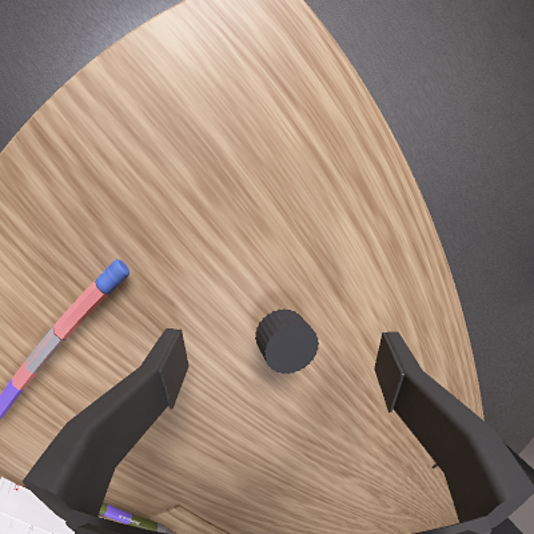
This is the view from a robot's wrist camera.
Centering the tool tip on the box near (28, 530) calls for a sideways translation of 17.8 cm to the left.
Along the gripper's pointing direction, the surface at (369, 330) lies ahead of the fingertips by 4.6 cm.
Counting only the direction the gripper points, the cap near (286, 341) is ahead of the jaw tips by 1.0 cm.
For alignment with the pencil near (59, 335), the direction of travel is left.
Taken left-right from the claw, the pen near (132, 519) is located 11.2 cm to the left.
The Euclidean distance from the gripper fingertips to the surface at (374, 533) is 41.2 cm.
